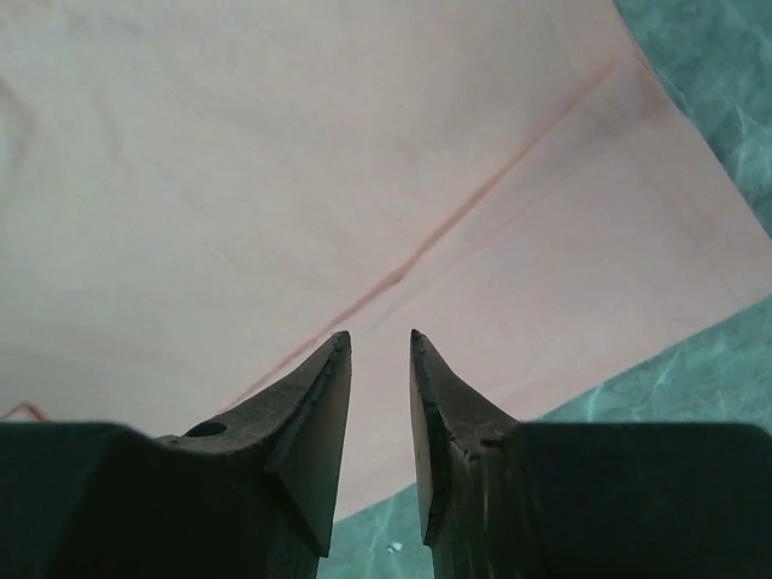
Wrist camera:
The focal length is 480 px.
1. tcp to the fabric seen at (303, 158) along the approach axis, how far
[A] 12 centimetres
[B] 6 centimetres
A
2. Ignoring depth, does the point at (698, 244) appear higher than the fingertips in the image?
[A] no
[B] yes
B
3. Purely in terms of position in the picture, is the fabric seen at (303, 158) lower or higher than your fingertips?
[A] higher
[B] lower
A
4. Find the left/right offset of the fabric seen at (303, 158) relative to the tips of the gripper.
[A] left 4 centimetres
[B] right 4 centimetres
A
